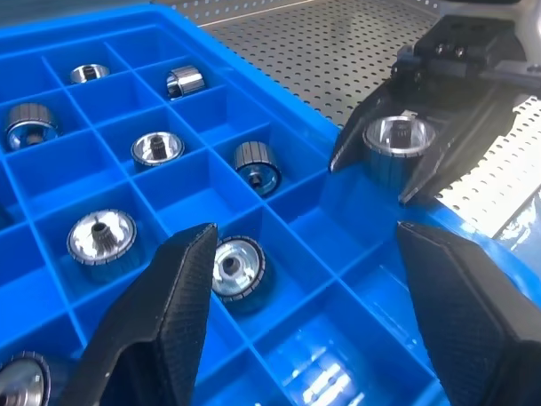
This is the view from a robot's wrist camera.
Report the depth value at the spot at (509, 213). Use centimeters.
28.4 centimetres
Judge whether the spot at (13, 111) lies more than 30 centimetres away from the camera.
No
What depth would a depth sensor at the camera report for the spot at (316, 162) in centimeters?
22.0 centimetres
i need the depth for the spot at (289, 371)
Use centimeters.
17.0 centimetres
